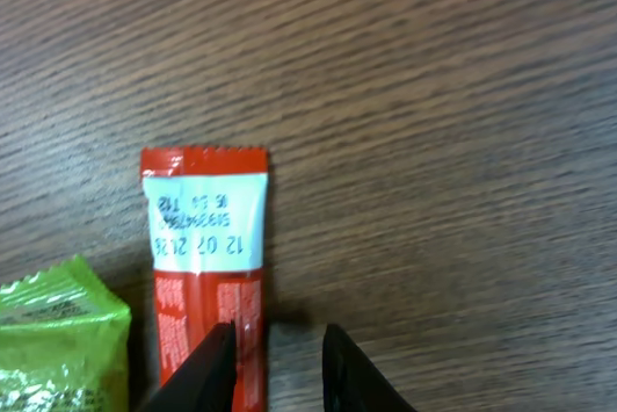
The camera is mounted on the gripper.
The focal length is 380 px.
From the jaws, how far left or right is the packet at pixel (x=20, y=349), in centimeters? Tell me briefly.
Answer: Just about 7 cm left.
vertical offset of the packet at pixel (x=20, y=349) from the tool axis in the gripper frame, in centimeters? Tell me briefly.
Answer: Nudge it 1 cm down.
